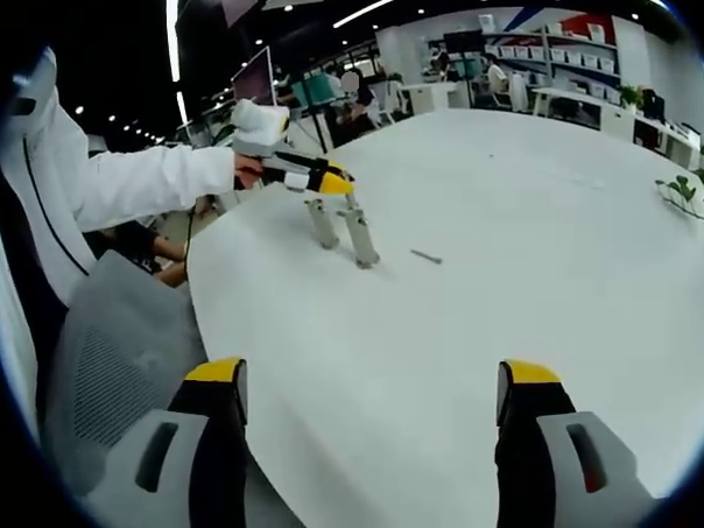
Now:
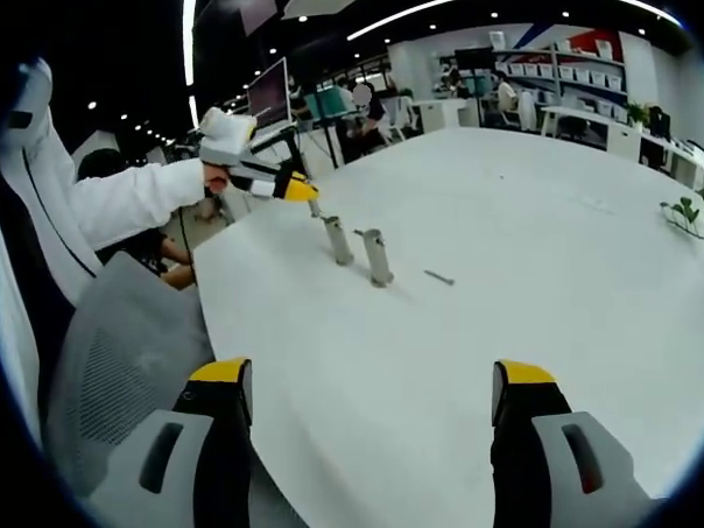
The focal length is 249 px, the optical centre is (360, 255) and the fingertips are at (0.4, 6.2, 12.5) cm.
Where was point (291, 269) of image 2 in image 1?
[280, 256]
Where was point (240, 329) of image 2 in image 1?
[231, 321]
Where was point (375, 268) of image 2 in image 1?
[360, 249]
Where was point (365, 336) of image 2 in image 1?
[352, 320]
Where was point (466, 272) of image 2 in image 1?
[457, 252]
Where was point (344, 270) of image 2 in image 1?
[330, 254]
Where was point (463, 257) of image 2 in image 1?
[454, 237]
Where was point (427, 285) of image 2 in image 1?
[416, 266]
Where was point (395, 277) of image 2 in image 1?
[381, 258]
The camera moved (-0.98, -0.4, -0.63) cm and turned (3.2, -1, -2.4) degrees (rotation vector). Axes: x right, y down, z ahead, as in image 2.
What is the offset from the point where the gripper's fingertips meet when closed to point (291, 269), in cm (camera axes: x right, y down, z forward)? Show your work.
Same point in image 1: (280, 256)
Lens distortion: small
Corrected for the turn = (280, 256) rotated by (-3.2, 1, 2.4) degrees = (284, 267)
Disparity in x = 284 - 291 = -7 px, too small to triangulate
Depth ≈ 35.4 cm
Right of the camera ≈ -10.0 cm
Down from the camera ≈ 2.0 cm
From the fingertips = (right, down, depth) - fingertips = (-10.0, 2.0, 35.4) - (0.4, 6.2, 12.5) = (-10.4, -4.2, 22.9) cm
Between the fingers? no
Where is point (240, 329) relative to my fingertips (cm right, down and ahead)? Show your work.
Same point in image 1: (231, 321)
Lens distortion: too large to triangulate
Depth ≈ 27.5 cm
Right of the camera ≈ -14.9 cm
Down from the camera ≈ 9.1 cm
From the fingertips = (right, down, depth) - fingertips = (-14.9, 9.1, 27.5) - (0.4, 6.2, 12.5) = (-15.3, 2.9, 15.0) cm
Between the fingers? no
